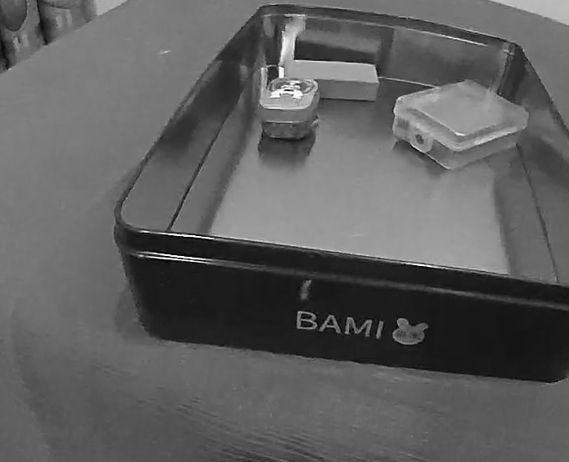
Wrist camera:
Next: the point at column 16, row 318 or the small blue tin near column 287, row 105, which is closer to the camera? The point at column 16, row 318.
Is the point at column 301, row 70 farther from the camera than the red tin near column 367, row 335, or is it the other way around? The point at column 301, row 70.
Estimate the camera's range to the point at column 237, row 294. 0.167 m.
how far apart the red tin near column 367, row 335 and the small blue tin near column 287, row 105 0.156 m.
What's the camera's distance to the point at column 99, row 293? 0.217 m.
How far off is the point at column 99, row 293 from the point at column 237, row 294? 0.084 m.
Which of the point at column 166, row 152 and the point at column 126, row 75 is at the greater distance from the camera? The point at column 126, row 75.
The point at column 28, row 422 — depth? 0.240 m.
